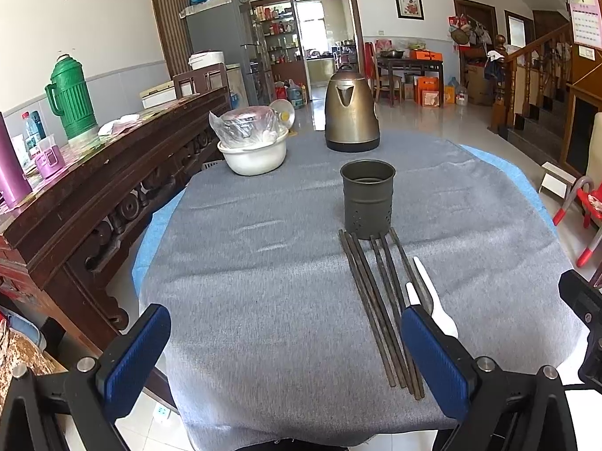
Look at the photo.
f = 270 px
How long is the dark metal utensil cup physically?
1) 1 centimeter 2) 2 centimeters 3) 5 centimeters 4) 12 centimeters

4

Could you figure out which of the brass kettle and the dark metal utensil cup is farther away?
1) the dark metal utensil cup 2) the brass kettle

2

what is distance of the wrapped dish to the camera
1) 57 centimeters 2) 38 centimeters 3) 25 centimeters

1

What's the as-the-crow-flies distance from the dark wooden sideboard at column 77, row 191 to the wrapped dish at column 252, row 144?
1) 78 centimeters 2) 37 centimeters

2

